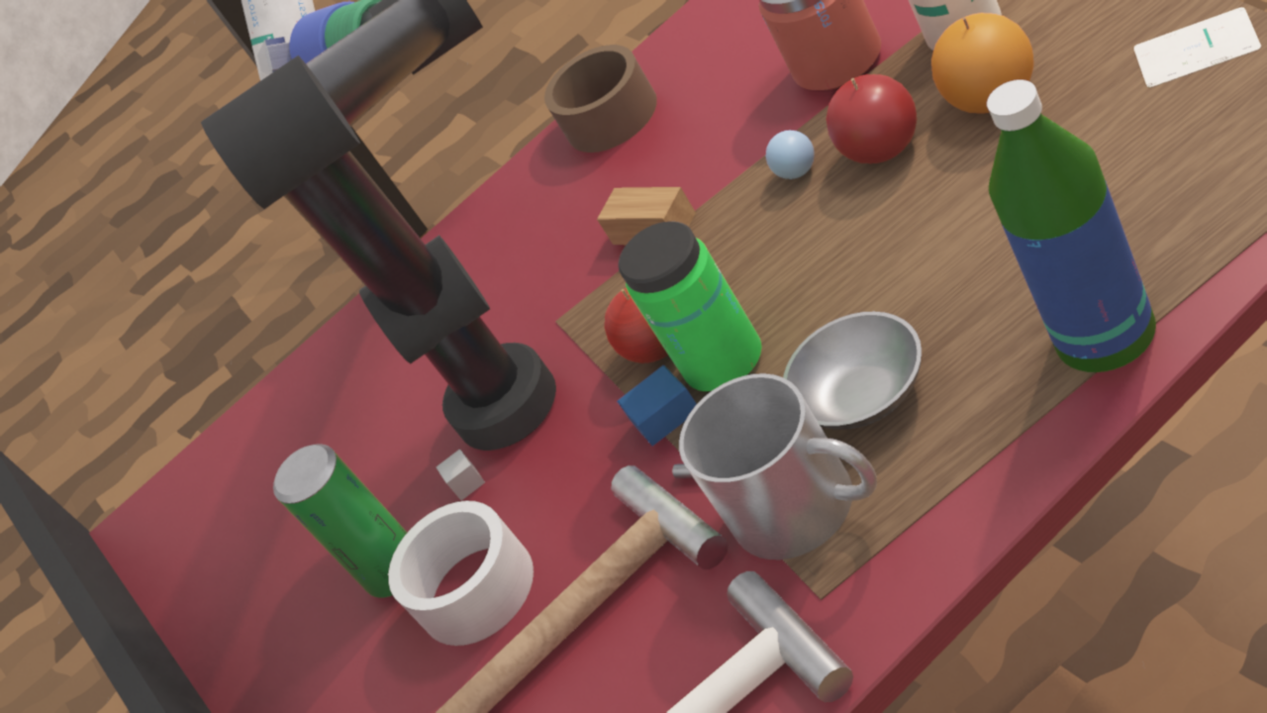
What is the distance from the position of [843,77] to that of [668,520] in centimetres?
46.7

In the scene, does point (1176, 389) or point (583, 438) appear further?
point (583, 438)

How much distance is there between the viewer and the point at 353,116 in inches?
47.28

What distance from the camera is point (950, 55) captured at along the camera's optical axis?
4.453 ft

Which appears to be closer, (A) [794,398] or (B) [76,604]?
(A) [794,398]

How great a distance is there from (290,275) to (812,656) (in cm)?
193.0

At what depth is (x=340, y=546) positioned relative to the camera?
1.29 metres

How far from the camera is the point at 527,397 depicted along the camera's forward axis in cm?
137.2

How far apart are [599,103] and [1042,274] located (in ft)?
1.85

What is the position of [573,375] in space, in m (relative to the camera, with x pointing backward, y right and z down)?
(-1.414, -0.049, 0.016)

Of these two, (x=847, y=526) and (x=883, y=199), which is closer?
(x=847, y=526)

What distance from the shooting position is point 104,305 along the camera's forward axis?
3.08m

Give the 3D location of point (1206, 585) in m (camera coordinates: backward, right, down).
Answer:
(-1.757, 0.577, 0.231)

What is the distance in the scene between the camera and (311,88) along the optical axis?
108.5 cm

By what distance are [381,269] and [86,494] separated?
5.434 ft

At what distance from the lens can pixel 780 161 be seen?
1426 mm

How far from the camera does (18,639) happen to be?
2.56 metres
